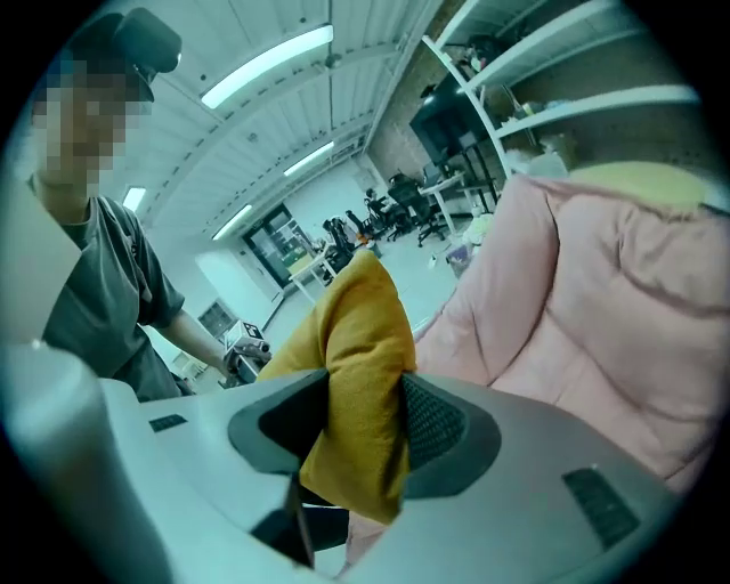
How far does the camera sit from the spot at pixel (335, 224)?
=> Approximately 328.4cm
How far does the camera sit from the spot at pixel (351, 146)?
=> Approximately 387.5cm
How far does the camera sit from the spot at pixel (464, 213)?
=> Approximately 249.3cm
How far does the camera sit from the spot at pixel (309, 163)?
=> Approximately 354.0cm
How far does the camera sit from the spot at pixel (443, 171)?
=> Approximately 210.9cm
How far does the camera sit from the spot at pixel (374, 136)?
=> Approximately 336.3cm
